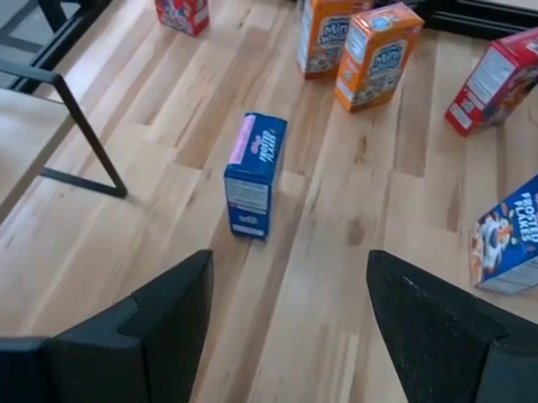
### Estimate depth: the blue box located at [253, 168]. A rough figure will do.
The camera is 12 in from the blue box located at [253, 168].

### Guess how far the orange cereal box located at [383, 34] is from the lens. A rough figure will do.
Close to 16 in.

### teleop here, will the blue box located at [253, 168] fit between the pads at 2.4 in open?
yep

